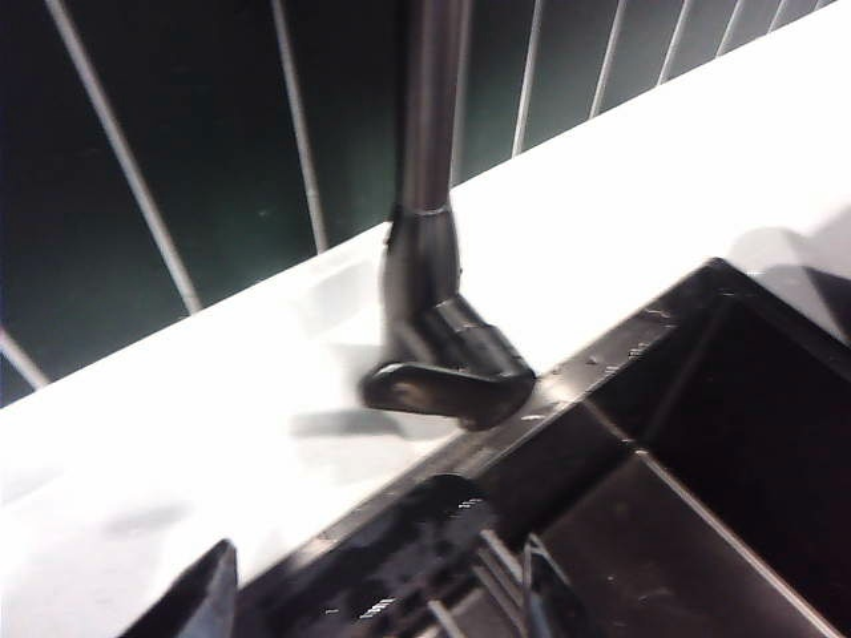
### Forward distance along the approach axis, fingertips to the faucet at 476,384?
0.140 metres along the approach axis.

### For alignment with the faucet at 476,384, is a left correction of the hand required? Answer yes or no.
no

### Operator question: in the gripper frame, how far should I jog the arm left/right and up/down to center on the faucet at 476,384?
Shift 0.024 metres to the right and 0.065 metres down.

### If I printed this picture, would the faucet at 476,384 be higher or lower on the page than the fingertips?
In the picture, the faucet at 476,384 appears higher than the fingertips.

